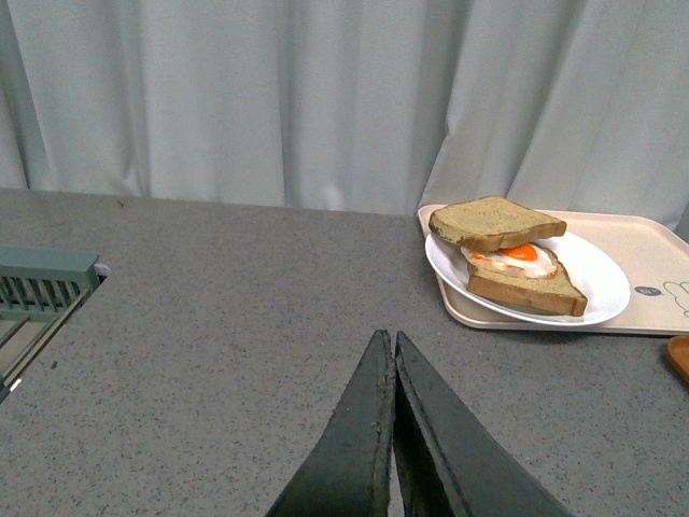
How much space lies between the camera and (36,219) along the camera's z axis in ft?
1.945

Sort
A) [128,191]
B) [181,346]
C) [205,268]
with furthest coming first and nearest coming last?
1. [128,191]
2. [205,268]
3. [181,346]

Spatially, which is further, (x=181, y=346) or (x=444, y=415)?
(x=181, y=346)

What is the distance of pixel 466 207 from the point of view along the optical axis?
1.816 ft

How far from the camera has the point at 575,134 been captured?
59.2cm

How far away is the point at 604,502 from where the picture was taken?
1.001 ft

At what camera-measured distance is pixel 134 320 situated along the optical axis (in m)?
0.434

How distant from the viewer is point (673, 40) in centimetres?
52.7

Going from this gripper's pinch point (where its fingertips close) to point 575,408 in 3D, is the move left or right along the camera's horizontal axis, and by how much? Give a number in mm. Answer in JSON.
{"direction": "right", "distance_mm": 192}

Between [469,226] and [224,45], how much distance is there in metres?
0.382

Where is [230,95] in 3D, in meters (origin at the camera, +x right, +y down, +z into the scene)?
(-0.153, -0.229, 0.577)

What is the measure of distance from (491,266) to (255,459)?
30.3 centimetres

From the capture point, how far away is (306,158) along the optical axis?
621 millimetres

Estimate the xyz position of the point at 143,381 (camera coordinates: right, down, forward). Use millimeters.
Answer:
(-173, 101, 369)

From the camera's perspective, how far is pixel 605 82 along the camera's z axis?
551 millimetres

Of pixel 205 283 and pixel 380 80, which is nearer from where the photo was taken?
pixel 205 283

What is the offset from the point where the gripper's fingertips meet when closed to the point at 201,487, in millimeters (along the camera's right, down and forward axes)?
(-109, 135, 193)

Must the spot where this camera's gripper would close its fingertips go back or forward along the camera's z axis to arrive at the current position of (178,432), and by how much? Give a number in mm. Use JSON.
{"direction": "forward", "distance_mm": 228}

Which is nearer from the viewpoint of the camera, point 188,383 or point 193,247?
point 188,383

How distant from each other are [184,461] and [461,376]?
242mm

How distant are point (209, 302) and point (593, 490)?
383mm

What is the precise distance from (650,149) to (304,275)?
0.527 metres

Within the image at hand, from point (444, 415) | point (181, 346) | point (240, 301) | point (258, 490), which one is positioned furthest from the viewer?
point (240, 301)

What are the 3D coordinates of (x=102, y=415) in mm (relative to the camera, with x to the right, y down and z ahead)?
(-192, 119, 339)

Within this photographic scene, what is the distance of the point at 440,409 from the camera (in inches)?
2.82

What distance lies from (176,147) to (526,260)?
500 millimetres

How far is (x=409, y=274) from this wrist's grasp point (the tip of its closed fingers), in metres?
0.435
